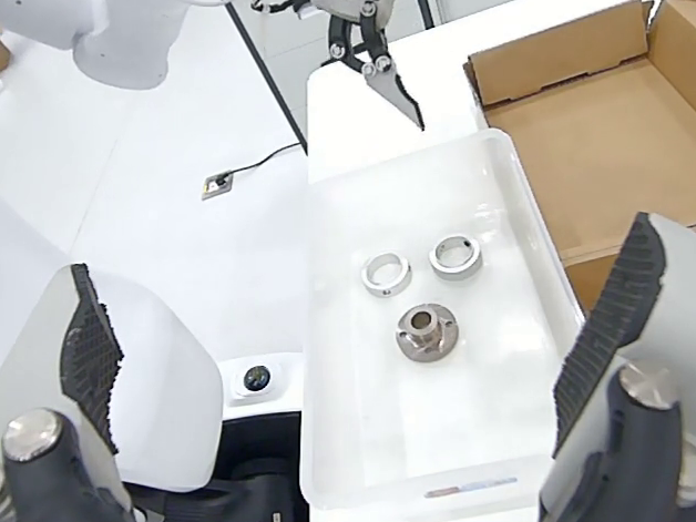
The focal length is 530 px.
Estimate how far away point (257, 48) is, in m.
1.08
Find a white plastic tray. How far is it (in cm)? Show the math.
Pixel: (393, 427)
Edge pixels: (436, 517), (449, 142)
Size in the image = sqrt((449 - 436)**2 + (517 - 142)**2) = 375 px
True size ~ 31.4 cm
Depth = focal length * true size / size in the image = 530 * 31.4 / 375 = 44.4 cm
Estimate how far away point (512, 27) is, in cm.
74.7
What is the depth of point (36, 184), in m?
2.70
